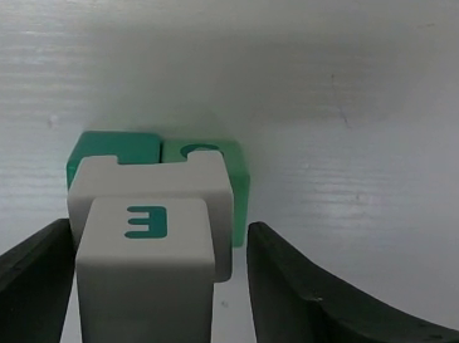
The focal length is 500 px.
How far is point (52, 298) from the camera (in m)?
0.124
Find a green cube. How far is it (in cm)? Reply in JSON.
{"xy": [135, 147], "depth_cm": 17.3}
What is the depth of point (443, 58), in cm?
17.5
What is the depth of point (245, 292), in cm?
21.5
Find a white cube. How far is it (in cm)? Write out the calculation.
Position in the image: (146, 254)
Edge pixels: (77, 279), (213, 279)
Size in the image = 213 - 77 = 136 px
True size ~ 3.0 cm
Distance from the camera = focal length * true size / size in the image = 500 * 3.0 / 136 = 11.0 cm
